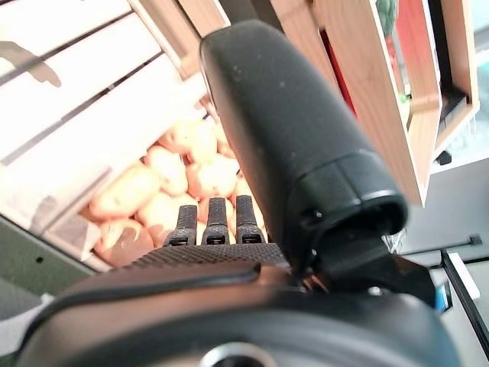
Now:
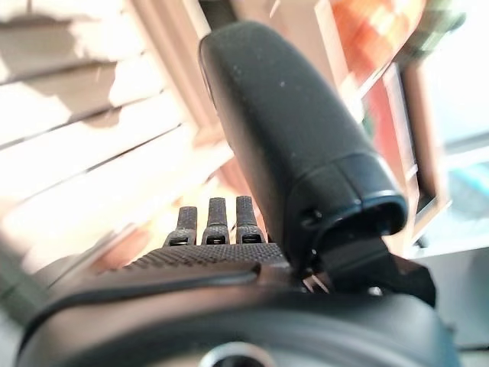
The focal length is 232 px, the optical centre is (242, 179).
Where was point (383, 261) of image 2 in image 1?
on the gripper
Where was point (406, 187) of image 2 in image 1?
[434, 91]
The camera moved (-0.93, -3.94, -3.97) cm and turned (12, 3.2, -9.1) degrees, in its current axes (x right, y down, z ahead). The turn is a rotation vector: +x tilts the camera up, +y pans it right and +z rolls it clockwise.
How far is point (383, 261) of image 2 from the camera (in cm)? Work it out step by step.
Match in image 1: it moves with the camera, so can't triangulate
Estimated depth ≈ 5.5 cm
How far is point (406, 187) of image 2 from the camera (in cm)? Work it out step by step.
Match in image 1: (434, 91)
Lens distortion: small
Corrected for the turn = (434, 91) rotated by (-12, -3.2, 9.1) degrees = (413, 173)
Parallax in y = 173 - 187 = -14 px
Pixels from centre = 173 - 179 = -6 px
Depth = (focal length * move down - pixels from centre * move ahead) / parallax = (232 * (-3.94) - (-6) * (-3.97)) / (-14) = (-914.08 - 23.82) / (-14) = -937.9 / (-14) = 67.0 cm
